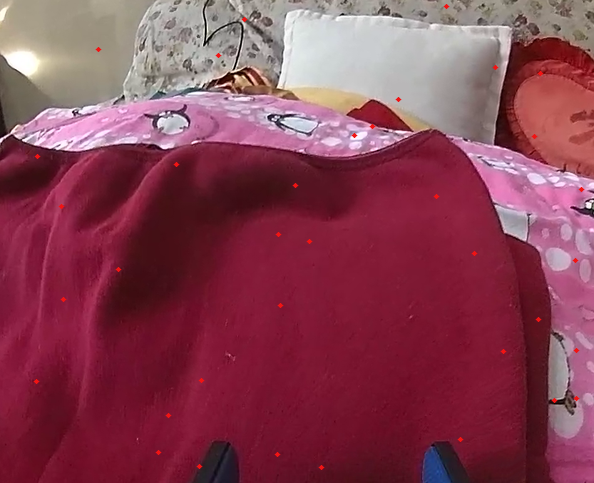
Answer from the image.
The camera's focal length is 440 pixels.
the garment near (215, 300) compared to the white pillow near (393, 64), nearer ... the garment
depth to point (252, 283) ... 19.3 centimeters
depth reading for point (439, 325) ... 15.6 centimeters
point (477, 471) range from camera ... 11.4 centimeters
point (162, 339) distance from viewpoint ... 18.3 centimeters
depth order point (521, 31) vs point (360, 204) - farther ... point (521, 31)
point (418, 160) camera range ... 23.5 centimeters
